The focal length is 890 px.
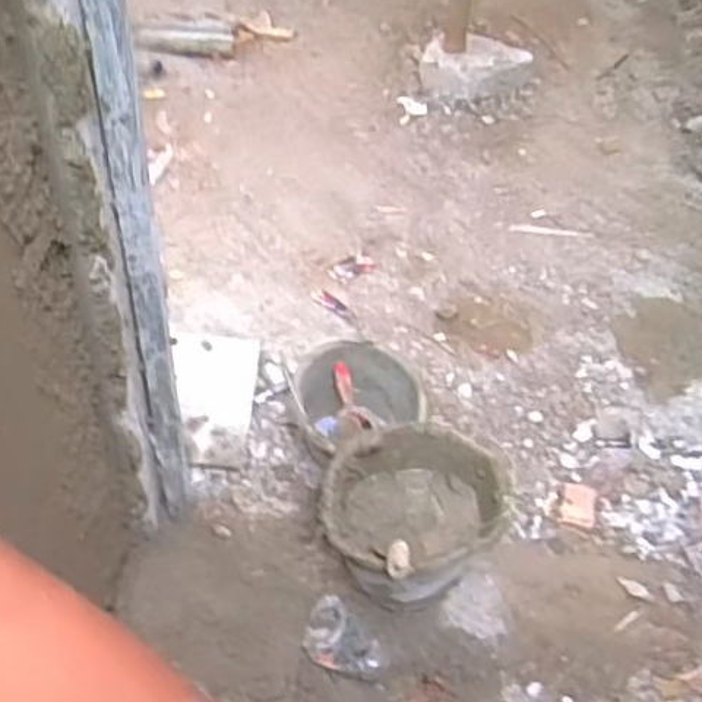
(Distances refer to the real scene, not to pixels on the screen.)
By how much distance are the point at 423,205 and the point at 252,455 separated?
30.31 inches

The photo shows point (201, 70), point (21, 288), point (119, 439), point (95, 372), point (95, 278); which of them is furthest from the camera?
point (201, 70)

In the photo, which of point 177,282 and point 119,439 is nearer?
point 119,439

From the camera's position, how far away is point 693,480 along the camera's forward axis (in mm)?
1662

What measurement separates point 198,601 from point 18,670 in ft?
3.957

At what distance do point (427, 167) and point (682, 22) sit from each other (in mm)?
972

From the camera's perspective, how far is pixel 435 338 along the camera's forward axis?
1852mm

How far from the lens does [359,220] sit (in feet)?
6.715

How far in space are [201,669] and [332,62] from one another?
1612 mm

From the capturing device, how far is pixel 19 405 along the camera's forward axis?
86.4cm

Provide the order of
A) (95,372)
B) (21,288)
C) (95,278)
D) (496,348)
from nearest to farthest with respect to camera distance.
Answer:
1. (21,288)
2. (95,278)
3. (95,372)
4. (496,348)

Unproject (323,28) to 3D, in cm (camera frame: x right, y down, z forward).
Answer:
(-7.7, -90.3, 244.8)

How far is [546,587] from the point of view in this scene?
1530 millimetres

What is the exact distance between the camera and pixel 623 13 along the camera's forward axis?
2584 millimetres

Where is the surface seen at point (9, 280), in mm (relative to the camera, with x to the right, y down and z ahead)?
(-315, -65, 787)

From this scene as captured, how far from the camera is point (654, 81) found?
239.1cm

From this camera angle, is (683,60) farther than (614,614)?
Yes

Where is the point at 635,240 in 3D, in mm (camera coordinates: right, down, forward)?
(620, -246, 2019)

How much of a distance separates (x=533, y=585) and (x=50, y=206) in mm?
1056

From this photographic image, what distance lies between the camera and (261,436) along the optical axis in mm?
1659

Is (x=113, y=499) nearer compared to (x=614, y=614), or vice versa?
(x=113, y=499)

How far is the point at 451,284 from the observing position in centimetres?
194.9

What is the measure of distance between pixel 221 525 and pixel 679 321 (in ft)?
3.363
